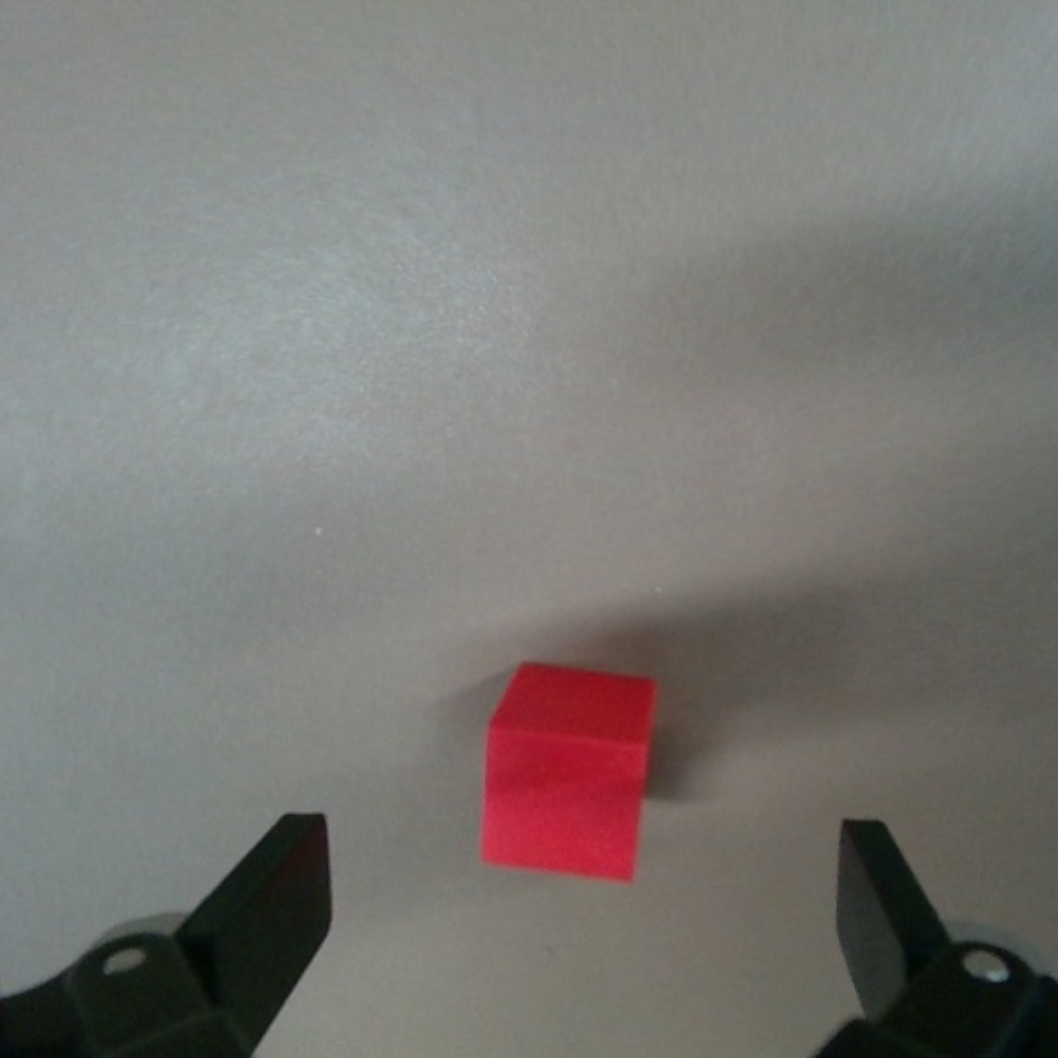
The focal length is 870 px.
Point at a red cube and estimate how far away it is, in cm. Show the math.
Position in the image: (571, 732)
Endpoints: (552, 871), (578, 669)
Size in pixels = √((578 − 552)² + (871 − 669)²) = 204 px
Real size ≈ 4.9 cm
Distance from the camera = focal length × real size / size in pixels = 870 × 4.9 / 204 = 20.9 cm
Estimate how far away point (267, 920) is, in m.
0.125
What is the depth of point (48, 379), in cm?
21.4
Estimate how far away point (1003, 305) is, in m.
0.193
